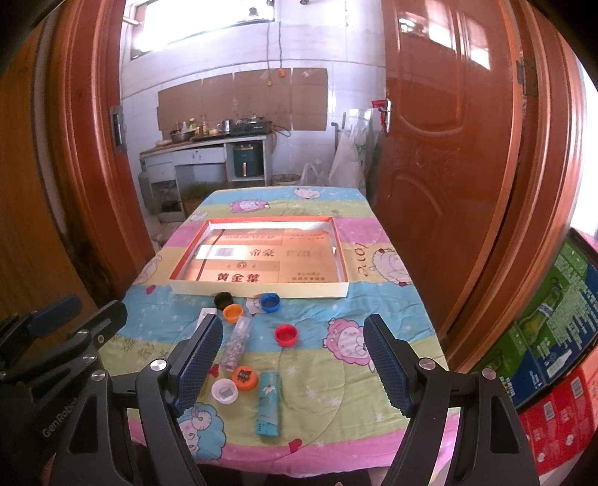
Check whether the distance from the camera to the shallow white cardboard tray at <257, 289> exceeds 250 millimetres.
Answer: yes
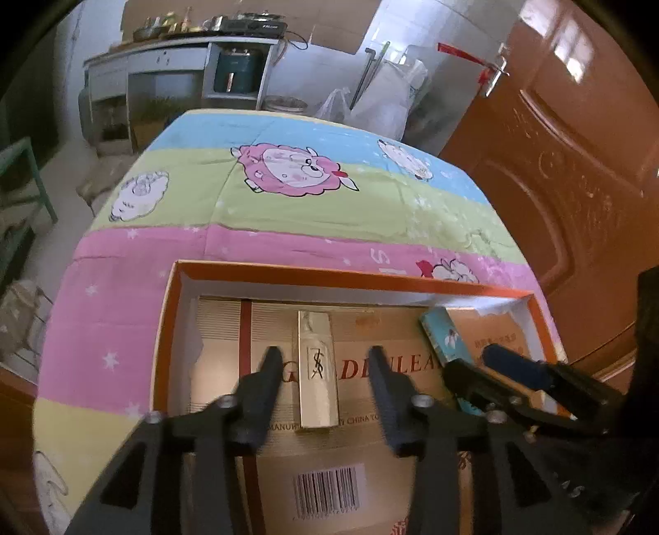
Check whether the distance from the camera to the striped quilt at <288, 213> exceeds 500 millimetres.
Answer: no
